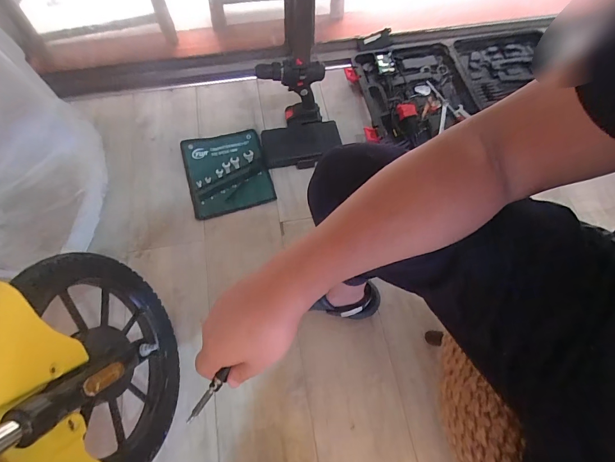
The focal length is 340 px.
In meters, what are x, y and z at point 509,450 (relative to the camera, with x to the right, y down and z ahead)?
(0.251, 0.273, 0.425)

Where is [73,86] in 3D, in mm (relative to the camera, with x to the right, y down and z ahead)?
(-712, -438, 1022)

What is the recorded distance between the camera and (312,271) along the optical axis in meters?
0.287

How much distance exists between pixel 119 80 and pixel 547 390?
1216 mm

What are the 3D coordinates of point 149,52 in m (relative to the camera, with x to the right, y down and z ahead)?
(-0.530, -0.598, 1.135)

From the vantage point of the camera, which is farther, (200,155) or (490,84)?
(490,84)

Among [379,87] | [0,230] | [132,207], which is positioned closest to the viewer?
[0,230]

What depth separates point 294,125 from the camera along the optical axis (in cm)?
96.9

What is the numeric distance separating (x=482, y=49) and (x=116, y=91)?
1151mm

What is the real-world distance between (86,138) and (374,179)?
2.709ft

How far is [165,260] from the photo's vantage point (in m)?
0.845

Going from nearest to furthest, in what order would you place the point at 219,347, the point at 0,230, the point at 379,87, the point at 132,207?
1. the point at 219,347
2. the point at 0,230
3. the point at 132,207
4. the point at 379,87

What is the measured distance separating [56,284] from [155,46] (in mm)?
919

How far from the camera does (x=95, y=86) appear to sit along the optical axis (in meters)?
1.025

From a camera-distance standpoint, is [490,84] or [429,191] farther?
[490,84]

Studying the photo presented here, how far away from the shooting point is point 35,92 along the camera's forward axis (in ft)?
2.215

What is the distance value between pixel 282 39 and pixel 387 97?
1.460ft

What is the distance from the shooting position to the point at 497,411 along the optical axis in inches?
17.53

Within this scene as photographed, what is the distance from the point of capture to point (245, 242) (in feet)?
2.898

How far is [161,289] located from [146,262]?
0.313 ft

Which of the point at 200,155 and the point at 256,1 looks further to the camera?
the point at 256,1

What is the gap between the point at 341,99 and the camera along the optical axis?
1.028 meters

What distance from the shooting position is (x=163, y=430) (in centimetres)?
61.2
